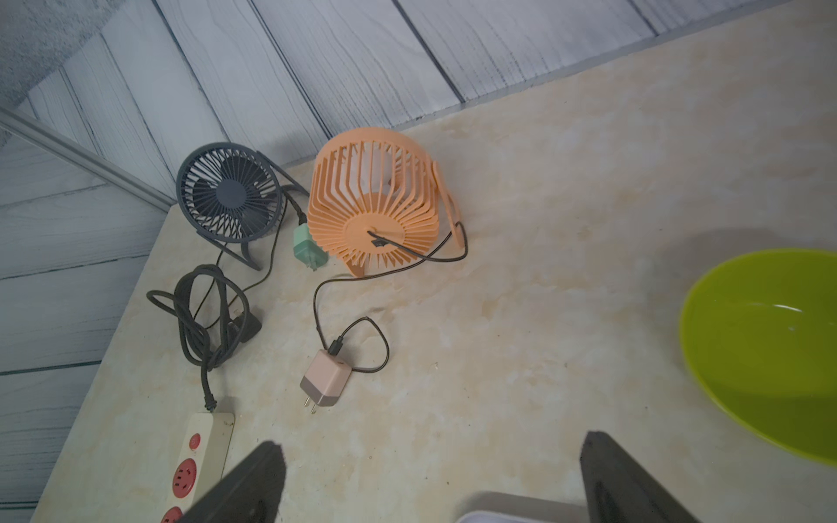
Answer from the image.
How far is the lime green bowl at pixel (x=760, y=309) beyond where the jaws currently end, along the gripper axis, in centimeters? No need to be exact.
11

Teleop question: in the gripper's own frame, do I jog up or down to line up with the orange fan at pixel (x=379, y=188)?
up

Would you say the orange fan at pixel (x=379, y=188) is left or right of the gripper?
left

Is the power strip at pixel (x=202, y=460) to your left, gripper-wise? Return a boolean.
True

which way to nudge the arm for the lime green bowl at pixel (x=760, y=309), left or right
right

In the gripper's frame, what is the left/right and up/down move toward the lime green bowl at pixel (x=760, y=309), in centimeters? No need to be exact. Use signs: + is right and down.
[23, 2]

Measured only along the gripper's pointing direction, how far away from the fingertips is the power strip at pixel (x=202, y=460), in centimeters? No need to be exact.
15

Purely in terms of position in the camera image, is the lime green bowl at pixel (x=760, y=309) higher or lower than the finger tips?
Higher

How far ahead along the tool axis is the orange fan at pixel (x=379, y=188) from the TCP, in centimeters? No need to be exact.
19

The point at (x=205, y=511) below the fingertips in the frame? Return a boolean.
True

